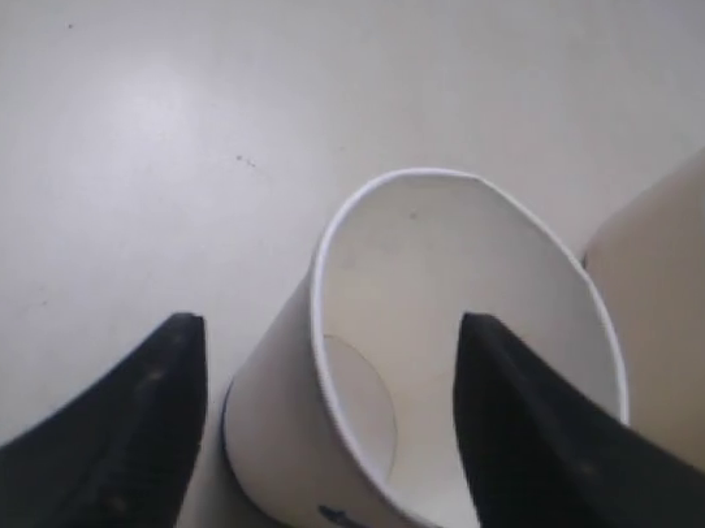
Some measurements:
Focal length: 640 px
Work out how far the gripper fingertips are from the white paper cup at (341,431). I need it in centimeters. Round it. 2
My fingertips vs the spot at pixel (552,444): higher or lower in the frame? higher
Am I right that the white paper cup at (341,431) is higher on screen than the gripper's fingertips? no
